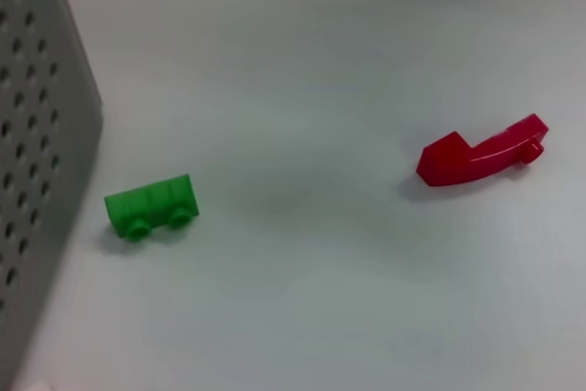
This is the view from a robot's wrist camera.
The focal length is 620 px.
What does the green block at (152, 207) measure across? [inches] 0.7 inches
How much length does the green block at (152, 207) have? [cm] 3.1 centimetres
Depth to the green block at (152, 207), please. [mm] 225 millimetres
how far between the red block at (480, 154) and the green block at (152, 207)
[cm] 12.3 centimetres
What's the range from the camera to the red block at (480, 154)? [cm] 23.6 centimetres
